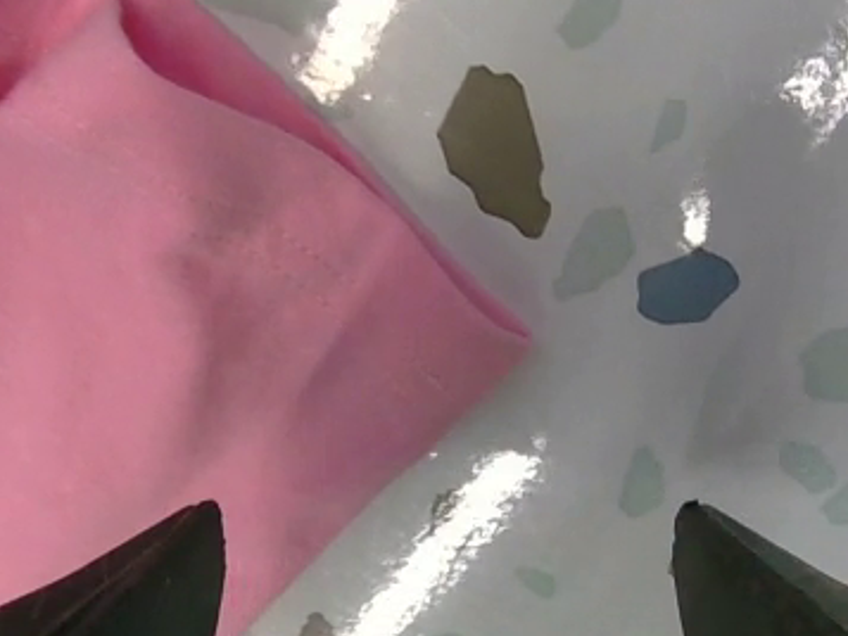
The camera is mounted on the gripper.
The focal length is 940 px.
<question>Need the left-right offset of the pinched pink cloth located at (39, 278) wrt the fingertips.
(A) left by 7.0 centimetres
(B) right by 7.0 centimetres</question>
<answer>A</answer>
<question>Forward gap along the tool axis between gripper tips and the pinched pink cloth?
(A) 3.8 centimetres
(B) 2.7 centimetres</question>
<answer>A</answer>
